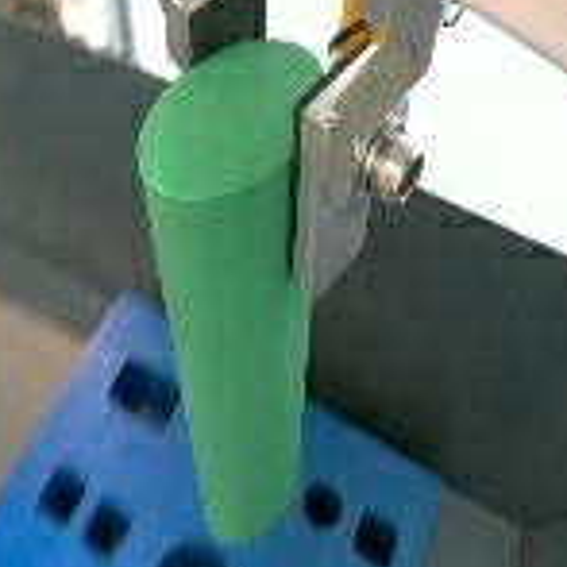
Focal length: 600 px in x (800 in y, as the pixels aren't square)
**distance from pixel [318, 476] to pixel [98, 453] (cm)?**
Looks like 13.3 cm.

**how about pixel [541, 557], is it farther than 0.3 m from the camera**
Yes

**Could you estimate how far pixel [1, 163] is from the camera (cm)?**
Maybe 45.3 cm.

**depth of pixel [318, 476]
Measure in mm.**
Depth: 357 mm.

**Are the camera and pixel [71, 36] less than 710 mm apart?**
Yes

